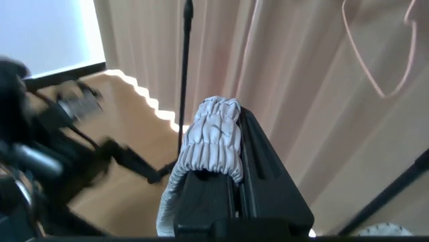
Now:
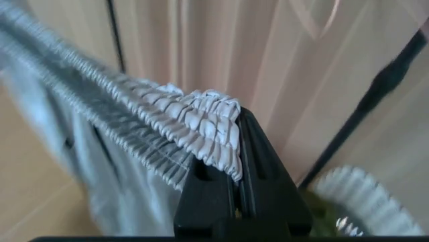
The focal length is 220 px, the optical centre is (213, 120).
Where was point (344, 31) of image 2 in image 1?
[406, 89]
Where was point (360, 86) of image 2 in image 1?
[418, 143]
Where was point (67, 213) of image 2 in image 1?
[110, 209]
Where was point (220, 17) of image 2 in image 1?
[283, 59]
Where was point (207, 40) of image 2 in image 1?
[267, 77]
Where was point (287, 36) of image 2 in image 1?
[345, 85]
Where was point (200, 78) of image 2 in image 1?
[253, 110]
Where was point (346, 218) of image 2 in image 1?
out of view
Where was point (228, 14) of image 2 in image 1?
[291, 58]
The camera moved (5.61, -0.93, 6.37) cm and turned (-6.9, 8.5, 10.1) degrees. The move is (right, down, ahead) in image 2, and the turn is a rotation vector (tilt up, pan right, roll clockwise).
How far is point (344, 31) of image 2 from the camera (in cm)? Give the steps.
In image 1: (406, 89)
Lens distortion: small
With the camera's turn undone = (406, 89) rotated by (6.9, -8.5, -10.1) degrees = (350, 38)
Shift in y = 38 - 31 = 7 px, too small to triangulate
Estimated depth ~ 52.5 cm
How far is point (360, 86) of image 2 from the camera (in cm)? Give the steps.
In image 1: (418, 143)
Lens distortion: small
With the camera's turn undone = (418, 143) rotated by (6.9, -8.5, -10.1) degrees = (363, 86)
Shift in x = 363 - 360 = 3 px, too small to triangulate
Estimated depth ~ 59.4 cm
